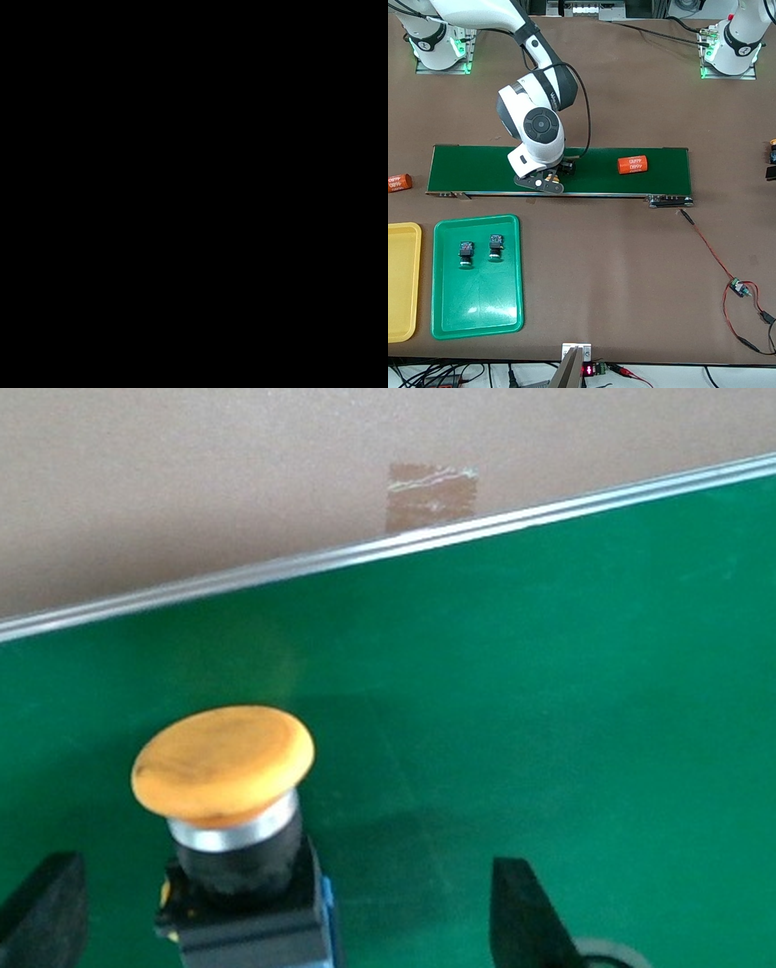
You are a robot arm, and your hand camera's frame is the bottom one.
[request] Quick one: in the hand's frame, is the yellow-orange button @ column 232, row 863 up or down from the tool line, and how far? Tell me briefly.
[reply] Approximately 1.4 cm up.
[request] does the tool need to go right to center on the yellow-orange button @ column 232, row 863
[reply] No.
